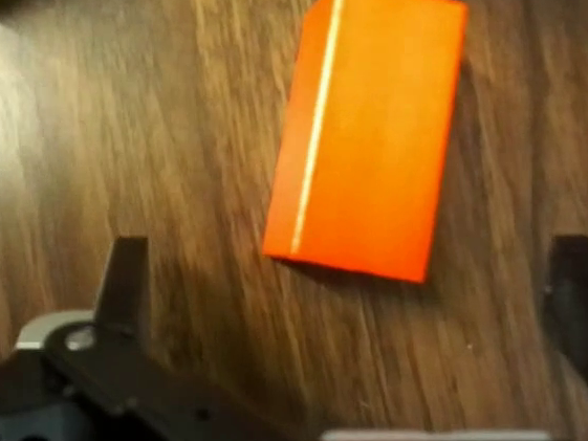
Between pixel (573, 216) and the orange block at (371, 131), the nearer to the camera turns out to be the orange block at (371, 131).
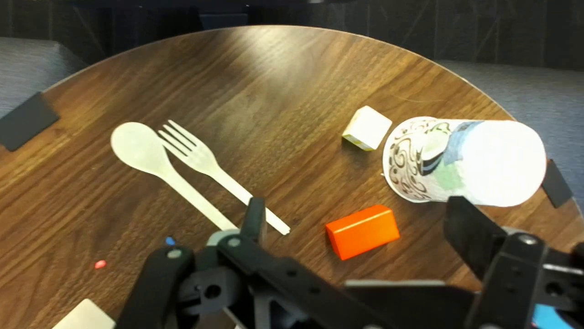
Between the flat-lying orange block at (362, 232) and pixel (454, 51), the nearer to the camera turns out to be the flat-lying orange block at (362, 232).
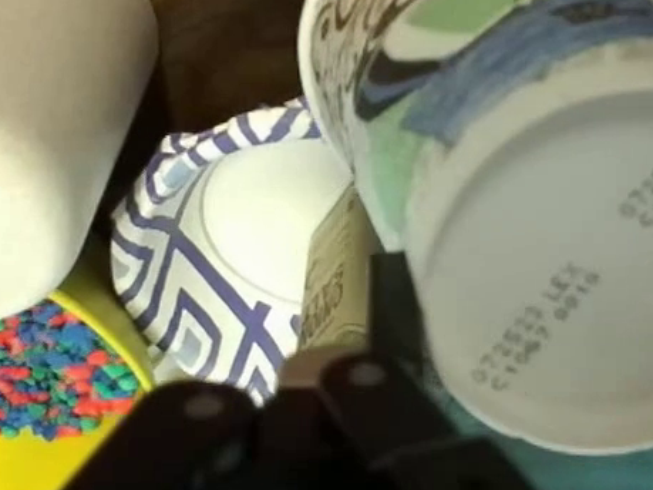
Between pixel (278, 69) and pixel (359, 435), the nearer to the camera turns out to be pixel (359, 435).
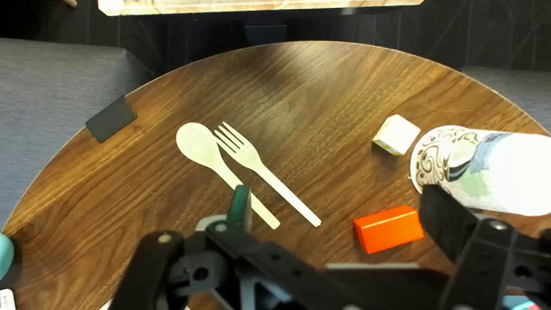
Between pixel (250, 119) and the bench at (63, 86), the nearer to the camera turns out to be pixel (250, 119).
